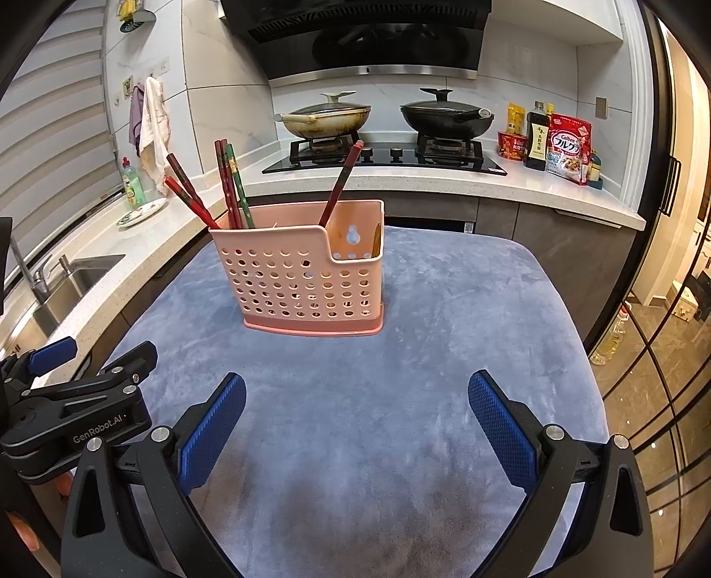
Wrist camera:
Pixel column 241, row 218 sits 30.7 cm from the camera.
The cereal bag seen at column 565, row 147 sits 67.4 cm from the camera.
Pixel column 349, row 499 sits 19.1 cm from the camera.
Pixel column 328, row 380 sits 28.7 cm from the camera.
